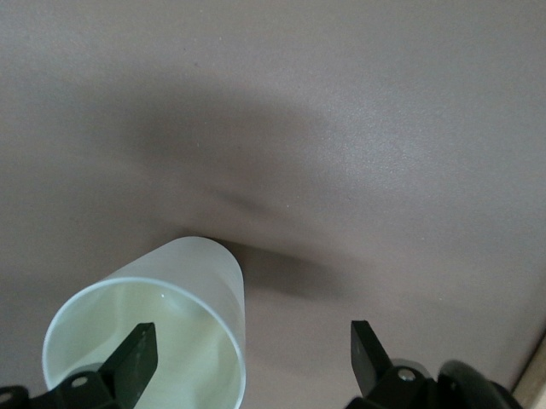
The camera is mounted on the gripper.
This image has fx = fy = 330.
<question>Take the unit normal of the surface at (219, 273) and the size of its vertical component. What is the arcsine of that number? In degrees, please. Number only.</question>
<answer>8</answer>
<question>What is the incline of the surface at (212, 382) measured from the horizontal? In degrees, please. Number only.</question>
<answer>87</answer>
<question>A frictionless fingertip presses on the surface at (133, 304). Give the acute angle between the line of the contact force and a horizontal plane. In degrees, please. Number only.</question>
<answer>1</answer>
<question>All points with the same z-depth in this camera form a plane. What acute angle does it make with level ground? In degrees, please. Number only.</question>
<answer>12</answer>
